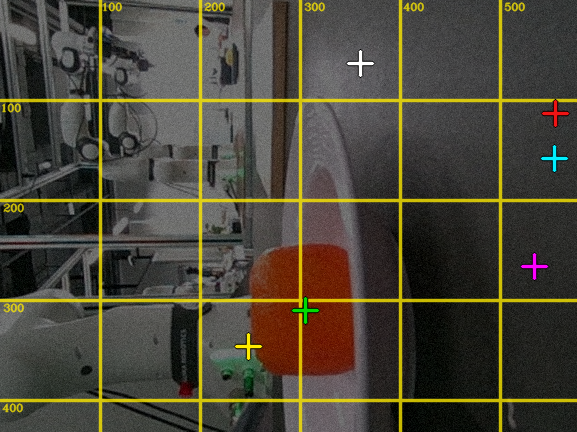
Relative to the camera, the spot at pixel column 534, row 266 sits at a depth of 12.0 cm.
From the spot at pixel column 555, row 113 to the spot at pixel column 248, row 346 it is 68.8 cm.
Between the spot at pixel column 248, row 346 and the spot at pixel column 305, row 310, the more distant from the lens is the spot at pixel column 248, row 346.
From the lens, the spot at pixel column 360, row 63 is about 28.9 cm away.
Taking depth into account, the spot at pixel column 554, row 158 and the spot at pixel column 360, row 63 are 18.9 cm apart.
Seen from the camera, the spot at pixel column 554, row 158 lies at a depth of 11.4 cm.
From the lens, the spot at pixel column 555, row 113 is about 11.4 cm away.
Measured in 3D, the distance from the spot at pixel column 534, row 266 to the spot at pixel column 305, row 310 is 12.0 cm.
